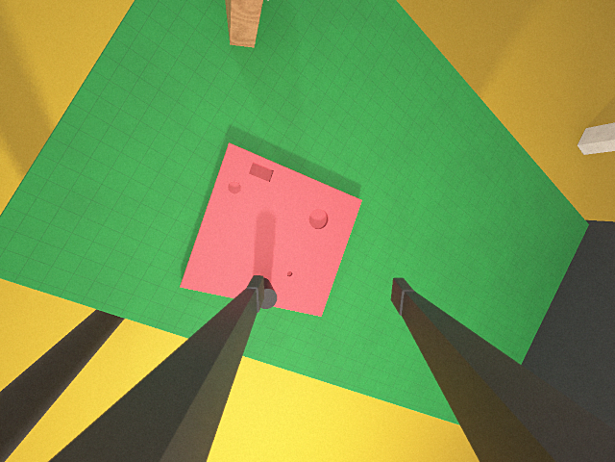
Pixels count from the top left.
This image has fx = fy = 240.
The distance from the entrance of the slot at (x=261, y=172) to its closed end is 0.4 inches.
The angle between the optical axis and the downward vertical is 20°.
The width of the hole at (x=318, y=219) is 1.2 inches.
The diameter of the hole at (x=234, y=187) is 0.6 inches.
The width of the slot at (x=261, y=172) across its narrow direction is 0.6 inches.
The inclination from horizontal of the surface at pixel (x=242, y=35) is 90°.
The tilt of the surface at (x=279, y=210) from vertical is 90°.
